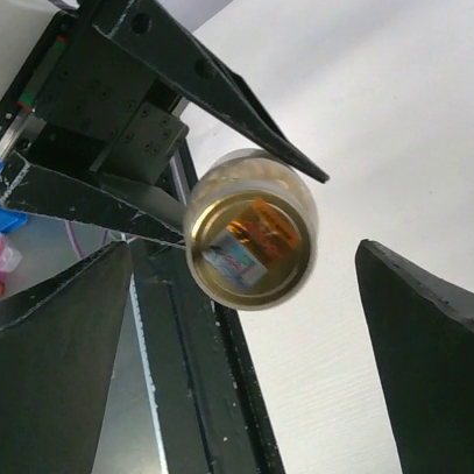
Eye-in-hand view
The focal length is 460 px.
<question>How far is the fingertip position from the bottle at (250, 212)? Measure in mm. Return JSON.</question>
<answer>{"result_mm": 18}</answer>
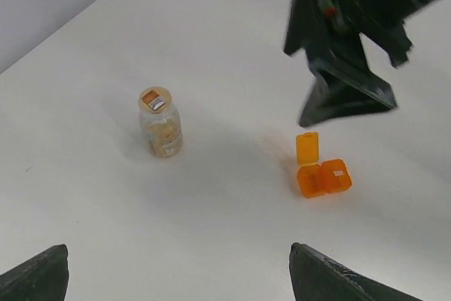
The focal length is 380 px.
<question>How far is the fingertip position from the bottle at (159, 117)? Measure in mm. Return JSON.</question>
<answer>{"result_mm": 326}</answer>
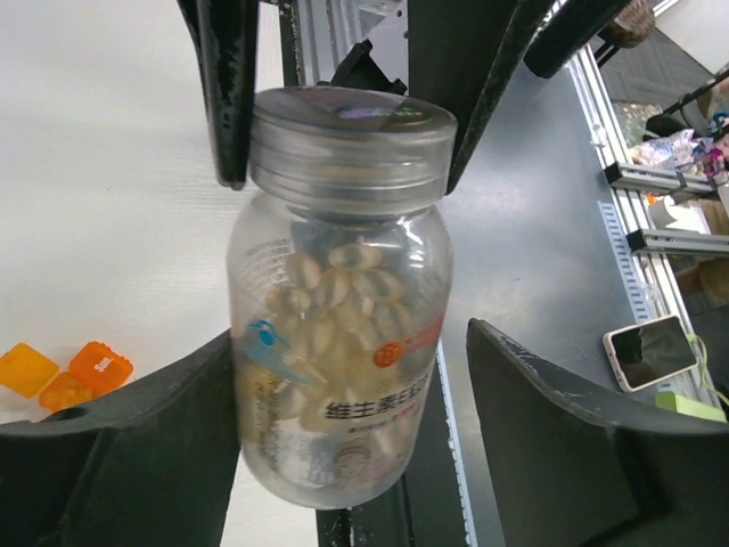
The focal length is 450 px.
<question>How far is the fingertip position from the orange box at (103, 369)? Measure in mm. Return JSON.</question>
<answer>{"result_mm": 288}</answer>
